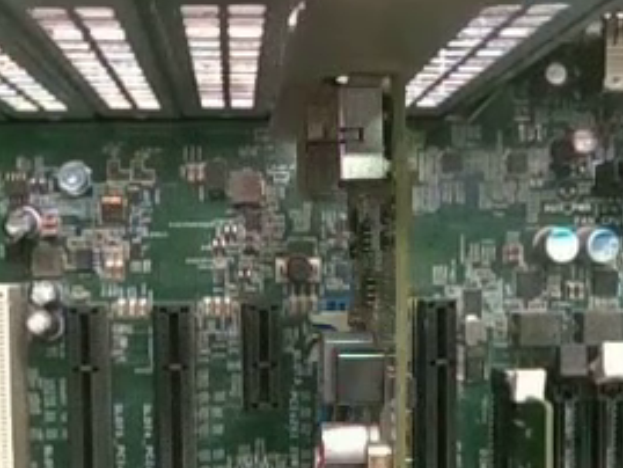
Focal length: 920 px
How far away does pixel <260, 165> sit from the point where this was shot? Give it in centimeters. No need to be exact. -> Around 22 cm.
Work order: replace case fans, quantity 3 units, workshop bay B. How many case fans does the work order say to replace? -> The work order says to replace 3 units.
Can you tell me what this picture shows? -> It shows a close-up view from above of the inside of a computer, with a green circuit board, dark slots, an upright card and metal vents along the top.
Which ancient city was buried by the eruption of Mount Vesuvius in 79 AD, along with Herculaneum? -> Pompeii
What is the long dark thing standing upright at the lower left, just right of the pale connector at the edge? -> It is a black expansion slot.
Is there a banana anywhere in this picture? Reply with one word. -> No
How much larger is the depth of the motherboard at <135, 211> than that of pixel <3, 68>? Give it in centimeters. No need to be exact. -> Around 6 cm.
